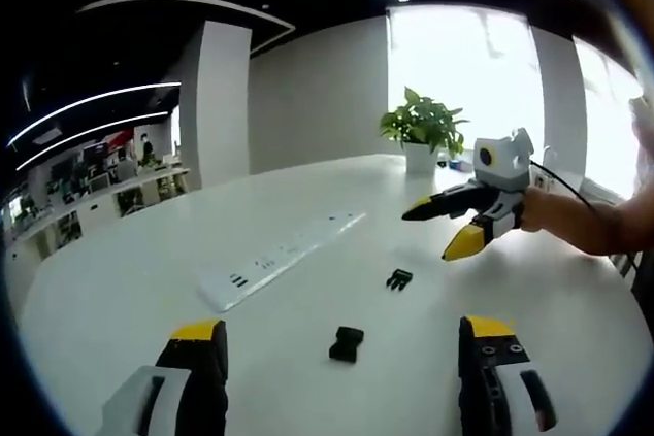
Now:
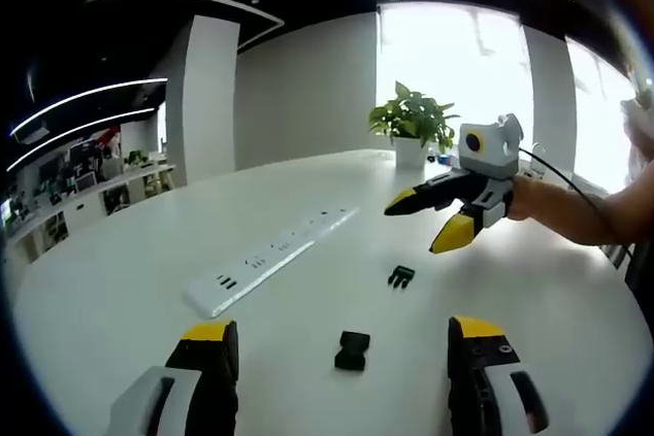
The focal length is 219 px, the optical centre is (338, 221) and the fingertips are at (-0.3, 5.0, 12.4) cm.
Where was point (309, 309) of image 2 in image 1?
[312, 307]
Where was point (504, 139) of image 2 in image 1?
[516, 153]
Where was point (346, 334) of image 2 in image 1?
[342, 329]
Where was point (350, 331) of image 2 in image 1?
[346, 327]
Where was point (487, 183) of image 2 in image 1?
[499, 196]
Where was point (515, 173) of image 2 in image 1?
[526, 186]
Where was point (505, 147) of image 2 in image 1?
[516, 161]
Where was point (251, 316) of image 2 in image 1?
[257, 313]
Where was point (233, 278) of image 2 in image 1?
[244, 277]
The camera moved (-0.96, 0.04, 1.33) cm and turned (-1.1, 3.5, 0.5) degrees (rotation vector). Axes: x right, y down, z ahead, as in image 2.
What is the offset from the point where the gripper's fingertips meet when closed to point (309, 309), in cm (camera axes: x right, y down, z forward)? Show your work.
Same point in image 1: (312, 307)
Lens distortion: small
With the camera's turn undone = (312, 307) rotated by (1.1, -3.5, -0.5) degrees = (299, 303)
Shift in x = 299 - 309 = -10 px
Pixels from centre = 299 - 338 = -39 px
Depth = (focal length · move right - pixels from centre · move ahead) / shift = (219 · (-0.96) - (-39) · 1.33) / (-10) = (-210.24 - (-51.87)) / (-10) = -158.37 / (-10) = 15.8 cm
Right of the camera ≈ -2.2 cm
Down from the camera ≈ 6.8 cm
From the fingertips = (right, down, depth) - fingertips = (-2.2, 6.8, 15.8) - (-0.3, 5.0, 12.4) = (-1.9, 1.8, 3.4) cm
Would closing now pinch that exact spot? no
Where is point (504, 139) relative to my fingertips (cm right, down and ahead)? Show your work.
Same point in image 1: (516, 153)
Lens distortion: too large to triangulate
Depth by eye ≈ 18.3 cm
Right of the camera ≈ 19.0 cm
Down from the camera ≈ -9.3 cm
From the fingertips = (right, down, depth) - fingertips = (19.0, -9.3, 18.3) - (-0.3, 5.0, 12.4) = (19.3, -14.3, 5.9) cm
Would closing now pinch that exact spot? no
